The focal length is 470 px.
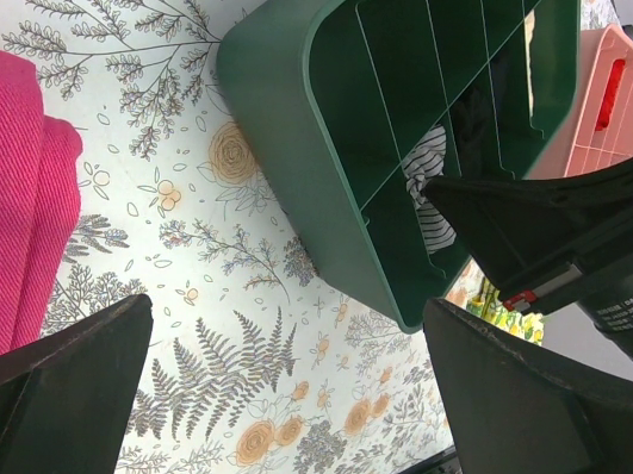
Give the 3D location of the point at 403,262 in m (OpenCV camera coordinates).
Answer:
(0.068, 0.020, 0.372)

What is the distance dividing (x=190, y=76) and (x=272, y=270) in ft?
0.477

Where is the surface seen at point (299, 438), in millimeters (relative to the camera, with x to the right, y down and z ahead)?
(-15, 185, 422)

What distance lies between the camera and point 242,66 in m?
0.238

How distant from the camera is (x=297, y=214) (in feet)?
1.038

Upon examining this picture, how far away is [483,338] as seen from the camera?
0.107 metres

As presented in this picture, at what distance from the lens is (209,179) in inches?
11.03

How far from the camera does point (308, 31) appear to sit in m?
0.193

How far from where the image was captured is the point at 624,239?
0.250 metres

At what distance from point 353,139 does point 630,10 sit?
0.746m

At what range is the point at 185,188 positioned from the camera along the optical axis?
0.270 metres

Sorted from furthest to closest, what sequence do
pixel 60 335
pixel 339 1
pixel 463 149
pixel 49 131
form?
pixel 463 149 → pixel 339 1 → pixel 49 131 → pixel 60 335

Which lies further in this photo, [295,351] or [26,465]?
[295,351]

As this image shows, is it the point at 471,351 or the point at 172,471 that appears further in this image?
the point at 172,471

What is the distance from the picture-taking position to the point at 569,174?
1.934ft

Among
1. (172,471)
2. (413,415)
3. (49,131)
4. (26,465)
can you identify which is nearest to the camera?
(26,465)

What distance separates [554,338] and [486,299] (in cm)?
32.1

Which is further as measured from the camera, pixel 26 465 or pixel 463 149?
pixel 463 149

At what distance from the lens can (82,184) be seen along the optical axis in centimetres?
22.6

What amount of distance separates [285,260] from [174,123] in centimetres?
13.4

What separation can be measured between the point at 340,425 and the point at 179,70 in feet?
1.211

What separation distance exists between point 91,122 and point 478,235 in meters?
0.234

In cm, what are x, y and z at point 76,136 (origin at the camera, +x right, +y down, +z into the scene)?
(-9.8, -4.1, 18.7)
